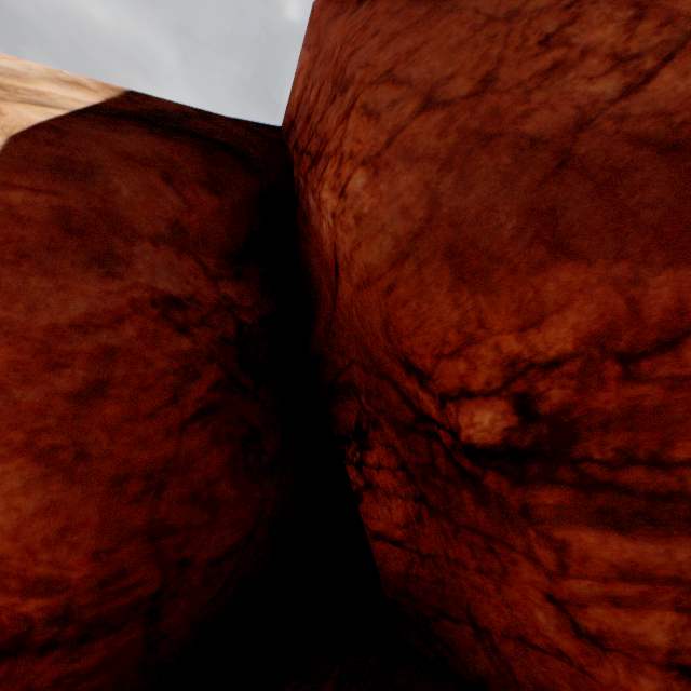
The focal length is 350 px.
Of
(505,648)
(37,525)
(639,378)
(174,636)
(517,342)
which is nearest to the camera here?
(639,378)

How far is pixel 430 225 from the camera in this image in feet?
11.4

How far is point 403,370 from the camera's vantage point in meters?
4.10

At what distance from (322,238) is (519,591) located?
16.5 ft

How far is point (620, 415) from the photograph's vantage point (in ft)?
8.29

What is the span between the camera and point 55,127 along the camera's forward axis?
3.76 meters

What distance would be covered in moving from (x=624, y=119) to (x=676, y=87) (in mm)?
363

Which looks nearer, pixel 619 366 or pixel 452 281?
pixel 619 366

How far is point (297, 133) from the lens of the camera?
5.48 metres

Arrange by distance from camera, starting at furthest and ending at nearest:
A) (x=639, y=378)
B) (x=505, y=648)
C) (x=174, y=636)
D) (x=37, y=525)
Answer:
1. (x=174, y=636)
2. (x=505, y=648)
3. (x=37, y=525)
4. (x=639, y=378)

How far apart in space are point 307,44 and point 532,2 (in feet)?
12.1

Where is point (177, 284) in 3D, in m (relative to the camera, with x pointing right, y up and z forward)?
(-1.96, 0.71, 4.04)

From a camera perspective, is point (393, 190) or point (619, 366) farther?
point (393, 190)

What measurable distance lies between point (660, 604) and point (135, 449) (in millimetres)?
4743

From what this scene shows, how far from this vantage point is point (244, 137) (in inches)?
218

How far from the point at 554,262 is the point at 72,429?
4645 mm

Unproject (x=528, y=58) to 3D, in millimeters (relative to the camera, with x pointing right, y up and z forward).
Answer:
(1834, 2873, 3463)

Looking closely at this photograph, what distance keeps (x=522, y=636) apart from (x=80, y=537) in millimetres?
4613

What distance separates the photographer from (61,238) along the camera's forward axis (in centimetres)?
355

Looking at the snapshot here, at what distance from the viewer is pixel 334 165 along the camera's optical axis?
4367mm

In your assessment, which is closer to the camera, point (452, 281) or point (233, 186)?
point (452, 281)

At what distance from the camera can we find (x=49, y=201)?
358cm

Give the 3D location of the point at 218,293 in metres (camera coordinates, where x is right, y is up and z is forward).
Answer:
(-1.71, 0.70, 4.65)
